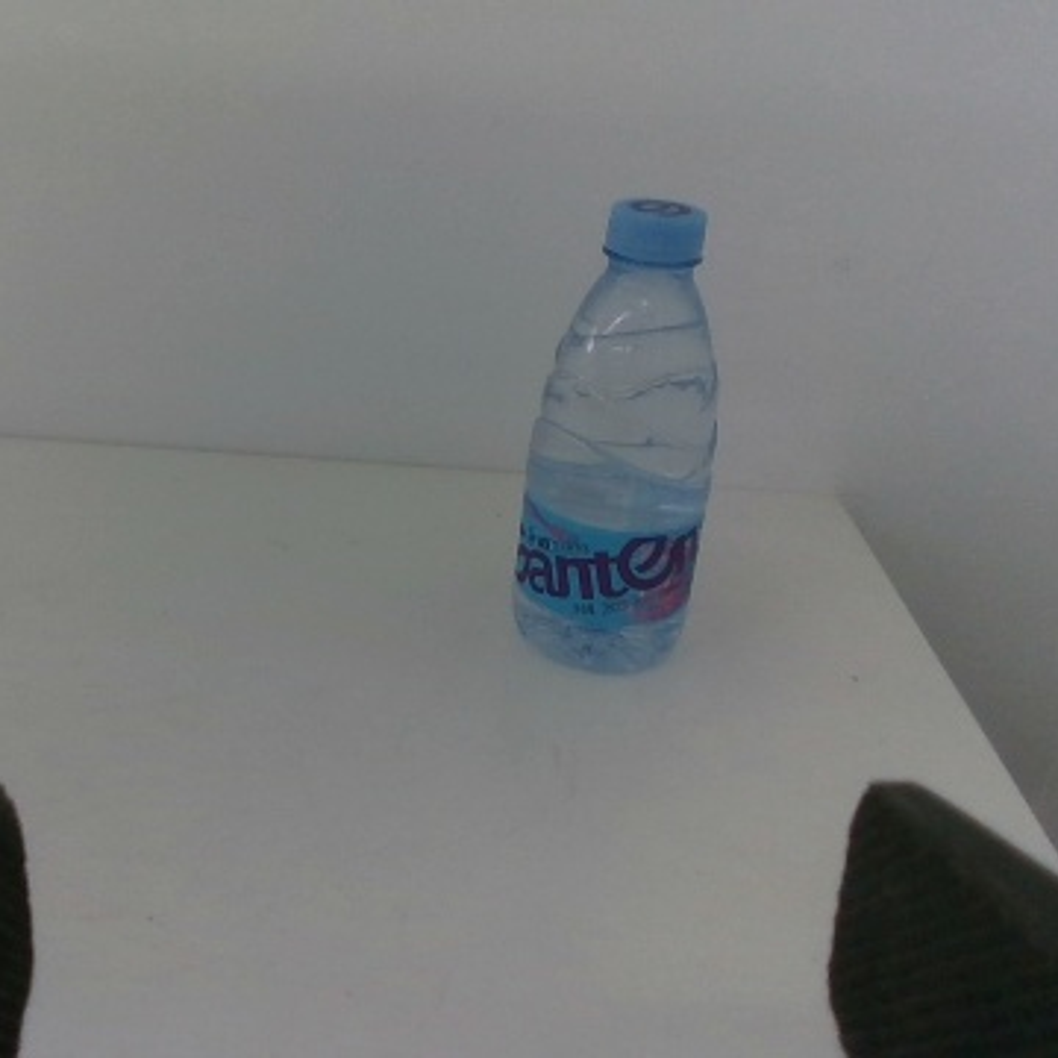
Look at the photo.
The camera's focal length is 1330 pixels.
I'd like to know the width of the bottle near x=621, y=445. Reply in plain English.
Answer: The bottle near x=621, y=445: about 0.061 meters.
the depth at the bottle near x=621, y=445? Reply in plain English.
Answer: About 0.447 meters from the camera.
How long is the bottle near x=621, y=445 please? Reply in plain English.
Answer: Looks like 0.165 meters.
